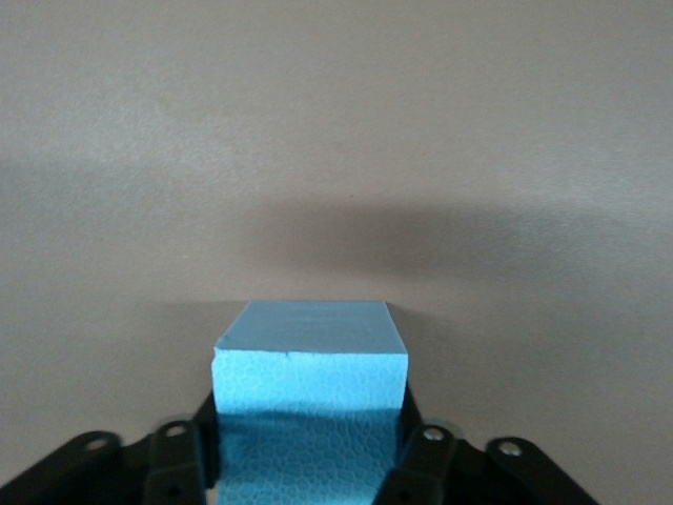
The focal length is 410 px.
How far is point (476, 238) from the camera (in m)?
0.177
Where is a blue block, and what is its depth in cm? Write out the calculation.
Position in the image: (309, 374)
Edges: (216, 402), (401, 402)
Apparent size = 401 - 216 = 185 px
True size ≈ 5.8 cm
Depth = focal length · true size / apparent size = 410 · 5.8 / 185 = 12.9 cm
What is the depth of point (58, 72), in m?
0.162
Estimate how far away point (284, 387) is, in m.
0.126
